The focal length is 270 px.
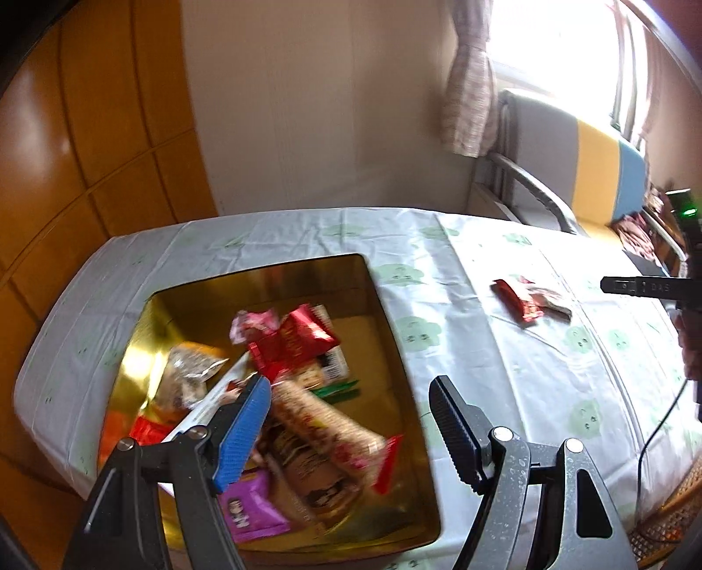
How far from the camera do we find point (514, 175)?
2.601 ft

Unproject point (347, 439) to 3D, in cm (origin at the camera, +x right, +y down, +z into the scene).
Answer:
(-0.1, 8.1, 14.9)

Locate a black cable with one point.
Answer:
(650, 439)

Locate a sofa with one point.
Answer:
(592, 167)

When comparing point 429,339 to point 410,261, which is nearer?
point 429,339

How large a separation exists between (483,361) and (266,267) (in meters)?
0.253

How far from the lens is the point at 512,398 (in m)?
0.213

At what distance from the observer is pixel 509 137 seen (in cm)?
83.3

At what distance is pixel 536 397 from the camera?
0.210 m

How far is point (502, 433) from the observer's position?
2.68 inches

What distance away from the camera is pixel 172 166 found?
2.956 ft

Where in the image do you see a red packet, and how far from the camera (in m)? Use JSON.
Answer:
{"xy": [303, 338], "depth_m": 0.235}

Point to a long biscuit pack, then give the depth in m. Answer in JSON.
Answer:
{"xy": [329, 425], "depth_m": 0.157}

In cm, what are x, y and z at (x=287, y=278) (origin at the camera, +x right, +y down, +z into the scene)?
(-7.0, -3.1, 30.1)

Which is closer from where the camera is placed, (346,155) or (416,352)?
(416,352)

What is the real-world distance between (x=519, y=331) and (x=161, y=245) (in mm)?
639

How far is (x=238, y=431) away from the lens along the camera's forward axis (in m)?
0.077

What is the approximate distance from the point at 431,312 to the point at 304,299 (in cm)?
14.9

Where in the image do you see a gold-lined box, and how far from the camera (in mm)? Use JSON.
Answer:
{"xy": [366, 336], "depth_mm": 275}

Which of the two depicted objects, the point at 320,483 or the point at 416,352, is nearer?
the point at 320,483

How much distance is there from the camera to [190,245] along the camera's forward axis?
1.429 ft

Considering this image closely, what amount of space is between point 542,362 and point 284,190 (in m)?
1.392
